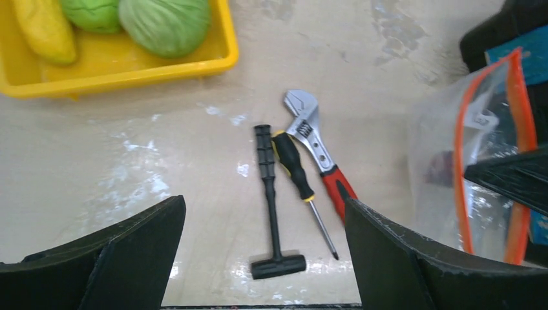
range to the black hammer at column 271, row 200 = 37.3 centimetres.
d(the red-handled wrench at column 320, row 155, the cabbage at column 165, row 22) = 25.2 centimetres.
sensor-to-cabbage at column 165, row 22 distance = 29.5 centimetres.
the screwdriver at column 297, row 174 ↔ the black hammer at column 271, row 200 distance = 4.9 centimetres.
range the surface at column 353, row 165 to the surface at column 138, row 148 = 29.9 centimetres.
estimated 3D distance, the surface at column 84, row 196 to the surface at column 432, row 35 = 57.3 centimetres.
depth reading for the screwdriver at column 297, row 174 = 37.5 centimetres.
